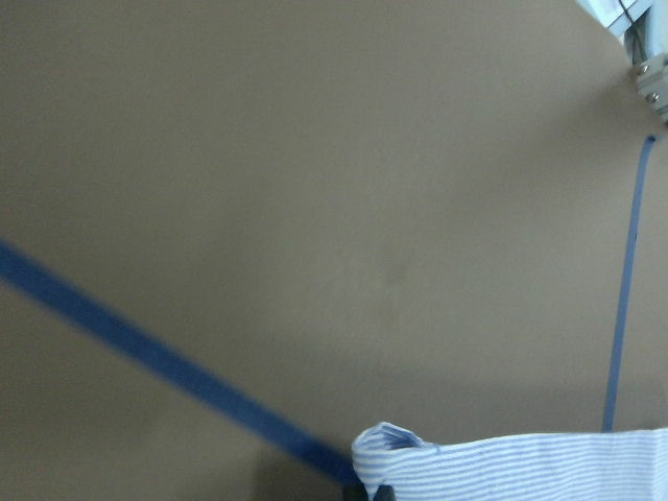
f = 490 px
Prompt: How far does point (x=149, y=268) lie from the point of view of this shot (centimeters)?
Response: 18.3

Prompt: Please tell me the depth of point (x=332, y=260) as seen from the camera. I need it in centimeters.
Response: 22.5

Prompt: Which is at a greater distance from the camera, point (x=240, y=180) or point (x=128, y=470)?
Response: point (x=240, y=180)

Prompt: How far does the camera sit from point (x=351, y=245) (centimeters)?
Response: 23.2

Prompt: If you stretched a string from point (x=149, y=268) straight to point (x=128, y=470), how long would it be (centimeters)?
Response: 7.0

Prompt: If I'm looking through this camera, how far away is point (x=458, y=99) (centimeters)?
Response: 30.0

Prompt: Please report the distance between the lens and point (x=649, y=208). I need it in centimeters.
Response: 39.0

